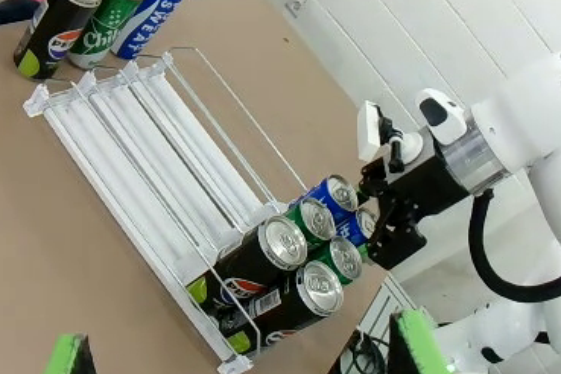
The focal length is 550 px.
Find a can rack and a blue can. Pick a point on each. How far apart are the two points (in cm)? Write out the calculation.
Can rack: at (186, 204), depth ≈ 66.0 cm
Blue can: at (335, 190), depth ≈ 63.7 cm
Gap across the image ≈ 17.7 cm
Depth gap = 66.0 − 63.7 = 2.3 cm
Straight-line distance = √(gap across the image² + depth gap²) = √(17.7² + 2.3²) = 17.8 cm
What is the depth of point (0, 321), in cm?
44.1
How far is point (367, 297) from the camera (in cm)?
81.6
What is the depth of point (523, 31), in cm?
174.8
